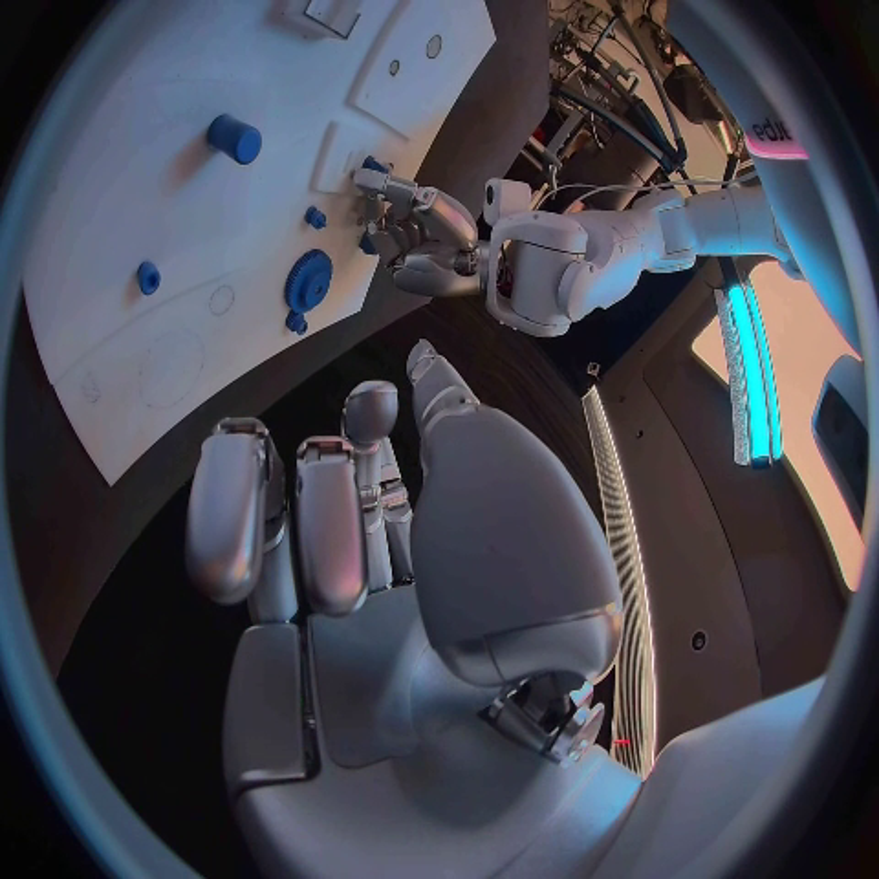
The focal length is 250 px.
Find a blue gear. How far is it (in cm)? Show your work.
Pixel: (310, 279)
Edge pixels: (294, 309), (323, 252)
Apparent span = sqrt((323 - 294)^2 + (309 - 252)^2) = 64 px
Physical span: about 5.7 cm
Depth = focal length * physical span / apparent span = 250 * 5.7 / 64 = 22.3 cm
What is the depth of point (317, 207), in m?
0.17
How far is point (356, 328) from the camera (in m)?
0.43
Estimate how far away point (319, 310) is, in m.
0.29
